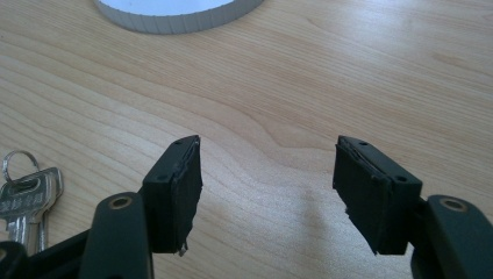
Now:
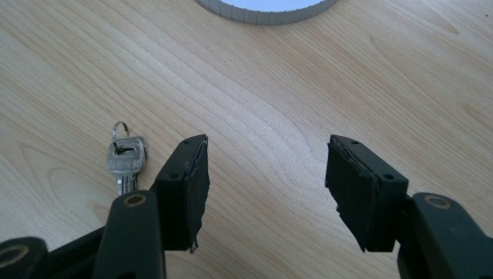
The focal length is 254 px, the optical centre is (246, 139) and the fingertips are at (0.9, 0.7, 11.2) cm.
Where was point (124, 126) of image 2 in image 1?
[29, 158]
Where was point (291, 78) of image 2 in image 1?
[232, 70]
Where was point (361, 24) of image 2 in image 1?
[295, 11]
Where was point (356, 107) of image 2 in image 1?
[313, 81]
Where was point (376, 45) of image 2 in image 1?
[316, 24]
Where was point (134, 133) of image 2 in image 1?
[46, 166]
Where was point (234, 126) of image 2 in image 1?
[173, 132]
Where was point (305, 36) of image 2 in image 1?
[239, 32]
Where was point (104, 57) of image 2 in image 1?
[16, 95]
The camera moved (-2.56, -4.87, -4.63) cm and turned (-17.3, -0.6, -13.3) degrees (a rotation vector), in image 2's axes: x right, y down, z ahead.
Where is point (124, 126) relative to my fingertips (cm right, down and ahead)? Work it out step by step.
Match in image 1: (29, 158)
Lens distortion: small
Corrected for the turn = (29, 158) rotated by (17.3, 0.6, 13.3) degrees = (33, 28)
Shift in y = 28 − 126 = -98 px
Pixels from centre = 28 − 139 = -111 px
Depth = (focal length × move down − pixels from centre × move ahead) / shift = (254 × (-4.87) − (-111) × (-4.63)) / (-98) = (-1236.98 − 513.93) / (-98) = -1750.91 / (-98) = 17.9 cm
Right of the camera = (x − centre x) × depth / focal length = (124 − 246) × 17.9 / 254 = -8.6 cm
Down from the camera = (y − centre y) × depth / focal length = (126 − 139) × 17.9 / 254 = -0.9 cm
From the fingertips = (right, down, depth) − fingertips = (-8.6, -0.9, 17.9) − (0.9, 0.7, 11.2) = (-9.5, -1.6, 6.7) cm
Is that point where the fingertips would close? no
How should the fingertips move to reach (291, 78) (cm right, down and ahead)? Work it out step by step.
Match in image 1: (232, 70)
Lens distortion: small
Corrected for the turn = (232, 70) rotated by (17.3, 0.6, 13.3) degrees = (261, -23)
Shift in y = -23 − 78 = -101 px
Pixels from centre = -23 − 139 = -162 px
Depth = (focal length × move down − pixels from centre × move ahead) / shift = (254 × (-4.87) − (-162) × (-4.63)) / (-101) = (-1236.98 − 750.06) / (-101) = -1987.04 / (-101) = 19.7 cm
Right of the camera = (x − centre x) × depth / focal length = (291 − 246) × 19.7 / 254 = 3.5 cm
Down from the camera = (y − centre y) × depth / focal length = (78 − 139) × 19.7 / 254 = -4.7 cm
From the fingertips = (right, down, depth) − fingertips = (3.5, -4.7, 19.7) − (0.9, 0.7, 11.2) = (2.6, -5.4, 8.5) cm
Is that point where the fingertips would close? no
